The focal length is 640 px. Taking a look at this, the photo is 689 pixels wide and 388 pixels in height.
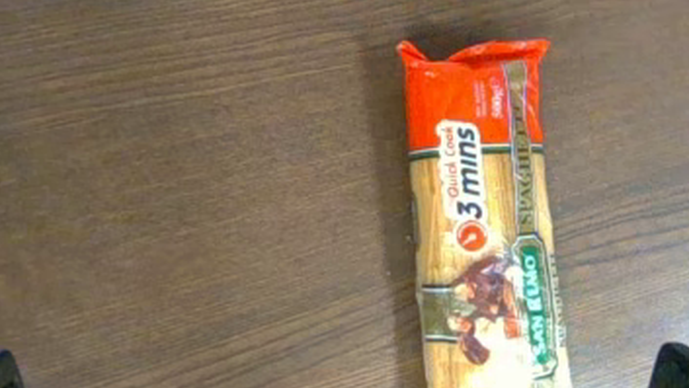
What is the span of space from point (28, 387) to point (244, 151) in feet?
0.564

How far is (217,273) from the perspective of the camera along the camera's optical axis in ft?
1.196

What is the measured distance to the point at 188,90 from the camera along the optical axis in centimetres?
37.1

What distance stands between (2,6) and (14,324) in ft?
0.588

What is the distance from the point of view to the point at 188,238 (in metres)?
0.363

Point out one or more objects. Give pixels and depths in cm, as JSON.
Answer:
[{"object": "spaghetti pack", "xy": [490, 275], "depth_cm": 35.6}]

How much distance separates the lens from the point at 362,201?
38.5cm

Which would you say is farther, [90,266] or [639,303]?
[639,303]

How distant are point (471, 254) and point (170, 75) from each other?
0.664ft

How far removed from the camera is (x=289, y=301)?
0.371 m

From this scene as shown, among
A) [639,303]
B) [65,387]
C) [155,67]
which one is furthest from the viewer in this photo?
[639,303]

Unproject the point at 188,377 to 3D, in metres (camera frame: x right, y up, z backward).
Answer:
(-0.087, -0.101, -0.356)

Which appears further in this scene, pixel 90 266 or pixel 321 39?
pixel 321 39

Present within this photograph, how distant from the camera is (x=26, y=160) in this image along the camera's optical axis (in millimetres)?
350

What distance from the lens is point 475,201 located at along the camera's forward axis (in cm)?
35.8

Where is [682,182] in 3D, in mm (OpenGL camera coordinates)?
(229, 8, -430)

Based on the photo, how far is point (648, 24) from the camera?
0.438 m

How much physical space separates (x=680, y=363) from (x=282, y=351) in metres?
0.297
